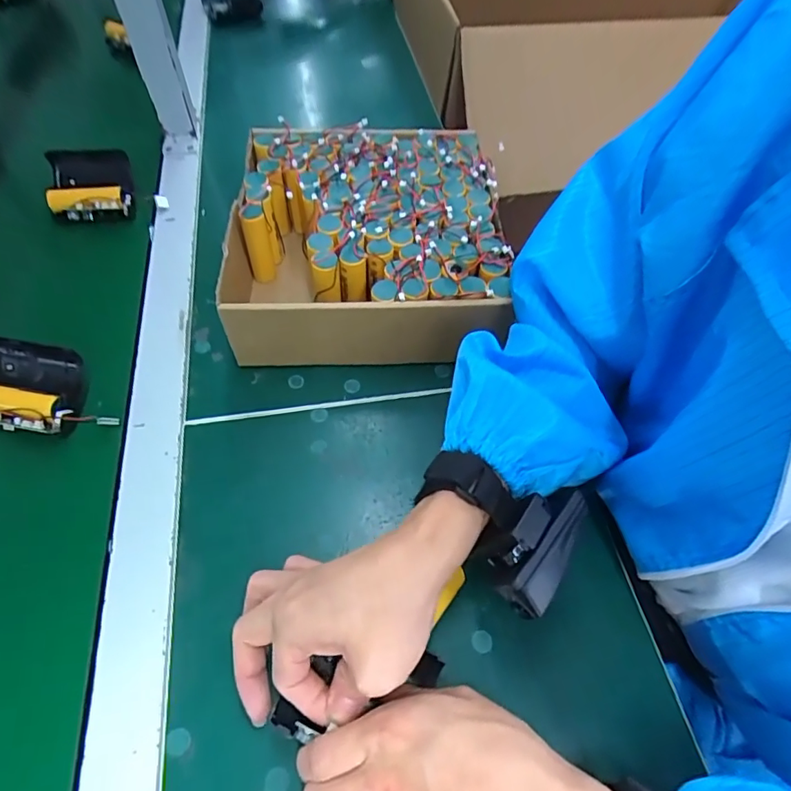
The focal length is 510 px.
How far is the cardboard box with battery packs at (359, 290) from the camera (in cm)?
46.5
